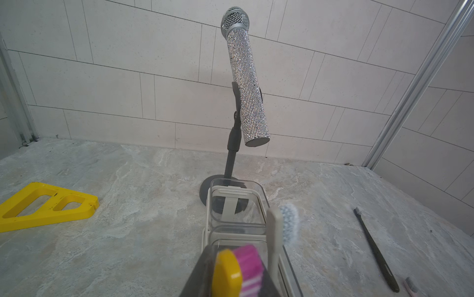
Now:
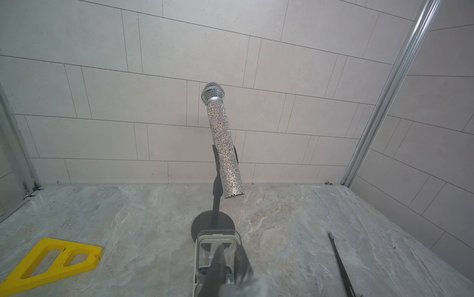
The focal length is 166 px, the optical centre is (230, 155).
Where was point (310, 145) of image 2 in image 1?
[334, 118]
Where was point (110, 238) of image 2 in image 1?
[109, 191]
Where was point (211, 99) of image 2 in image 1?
[233, 27]
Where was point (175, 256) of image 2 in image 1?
[181, 214]
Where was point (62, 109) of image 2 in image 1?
[60, 47]
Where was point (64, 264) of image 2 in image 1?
[54, 209]
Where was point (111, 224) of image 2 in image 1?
[111, 178]
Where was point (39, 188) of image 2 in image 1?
[37, 139]
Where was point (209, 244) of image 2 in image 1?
[223, 198]
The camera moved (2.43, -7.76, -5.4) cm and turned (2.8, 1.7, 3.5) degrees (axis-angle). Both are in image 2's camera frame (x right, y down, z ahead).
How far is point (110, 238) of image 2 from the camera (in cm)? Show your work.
Match in image 1: (109, 191)
Lens distortion: small, but non-square pixels can throw off triangulation
Estimated depth ≈ 37.2 cm
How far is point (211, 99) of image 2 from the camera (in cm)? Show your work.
Match in image 1: (233, 27)
Lens distortion: small, but non-square pixels can throw off triangulation
Estimated depth ≈ 33.6 cm
